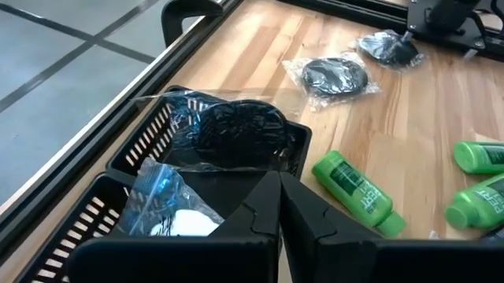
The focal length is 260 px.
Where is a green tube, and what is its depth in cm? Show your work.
Pixel: (347, 184)
Opposite edges: (348, 209), (371, 183)
Span in the image = sqrt((371 - 348)**2 + (209 - 183)**2) = 35 px
True span ~ 3.5 cm
Distance = focal length * true span / span in the image = 260 * 3.5 / 35 = 26.0 cm
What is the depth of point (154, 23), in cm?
211.4
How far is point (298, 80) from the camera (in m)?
0.377
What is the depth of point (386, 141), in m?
0.326
